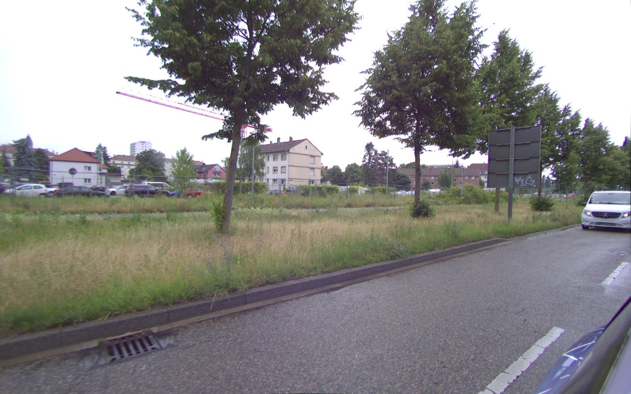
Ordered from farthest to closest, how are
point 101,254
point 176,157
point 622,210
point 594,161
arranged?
point 594,161, point 176,157, point 622,210, point 101,254

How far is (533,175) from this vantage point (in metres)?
16.2

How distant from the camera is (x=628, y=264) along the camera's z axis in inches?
285

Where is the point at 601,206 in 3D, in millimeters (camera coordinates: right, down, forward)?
(13394, 590, 15055)

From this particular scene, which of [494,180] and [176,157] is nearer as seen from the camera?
[494,180]

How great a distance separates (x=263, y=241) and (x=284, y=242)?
666 mm

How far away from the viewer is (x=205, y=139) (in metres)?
10.8

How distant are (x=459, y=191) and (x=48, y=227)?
4113 centimetres

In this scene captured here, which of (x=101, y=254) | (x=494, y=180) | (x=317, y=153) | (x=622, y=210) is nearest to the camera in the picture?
(x=101, y=254)

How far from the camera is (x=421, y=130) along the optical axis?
15.7 metres

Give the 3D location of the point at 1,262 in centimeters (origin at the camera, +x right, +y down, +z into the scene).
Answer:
(-445, 97, 469)

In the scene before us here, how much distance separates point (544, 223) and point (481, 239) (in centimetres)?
767

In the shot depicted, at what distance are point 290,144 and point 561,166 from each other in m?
51.6

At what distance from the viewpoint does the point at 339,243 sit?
739cm

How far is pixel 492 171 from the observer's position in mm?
17603

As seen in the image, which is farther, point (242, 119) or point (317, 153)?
point (317, 153)

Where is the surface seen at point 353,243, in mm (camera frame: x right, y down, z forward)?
(975, 1107, 7467)

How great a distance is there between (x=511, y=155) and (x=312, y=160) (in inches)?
2405

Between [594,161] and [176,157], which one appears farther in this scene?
[594,161]

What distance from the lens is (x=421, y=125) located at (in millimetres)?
15741

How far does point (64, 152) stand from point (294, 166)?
5051cm

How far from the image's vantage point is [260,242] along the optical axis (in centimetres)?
685

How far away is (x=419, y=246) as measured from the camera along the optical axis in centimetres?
784
